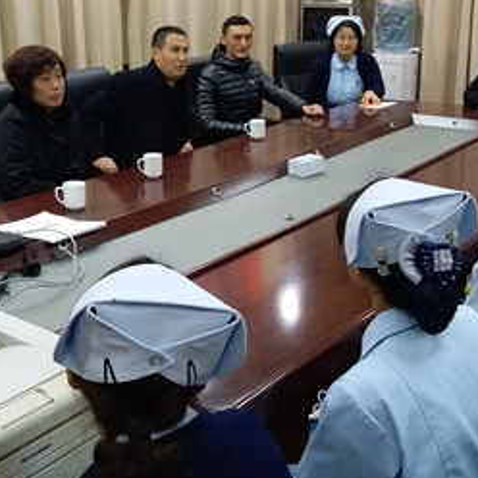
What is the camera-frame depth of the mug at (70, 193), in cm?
269.8
